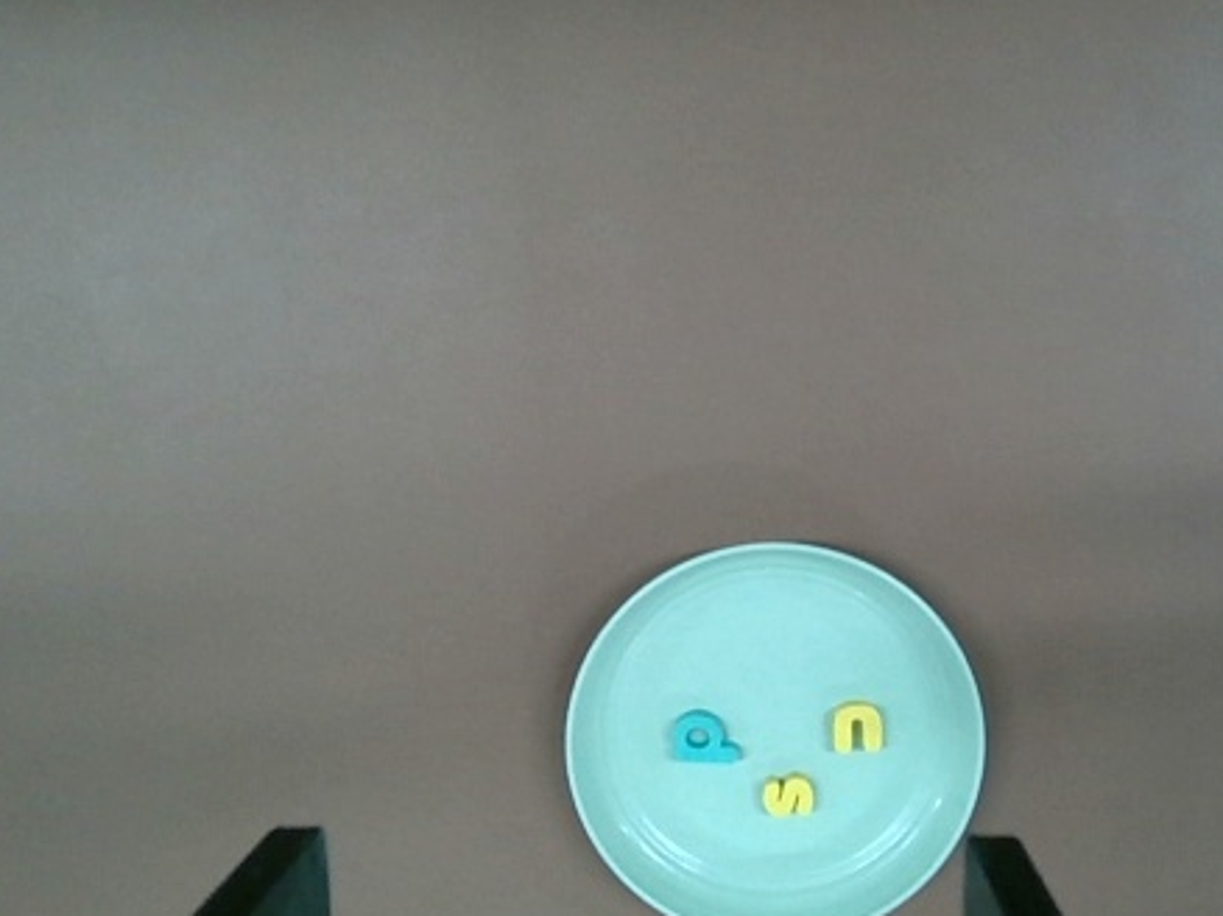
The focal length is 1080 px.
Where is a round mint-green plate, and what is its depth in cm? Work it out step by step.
Pixel: (766, 825)
Edges: (568, 744), (984, 744)
Span in pixels = 984 - 568 = 416 px
True span: about 19.8 cm
Distance from the camera = focal length * true span / span in pixels = 1080 * 19.8 / 416 = 51.4 cm
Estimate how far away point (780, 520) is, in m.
0.52
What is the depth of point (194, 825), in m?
0.55
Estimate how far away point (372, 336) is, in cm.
51.8
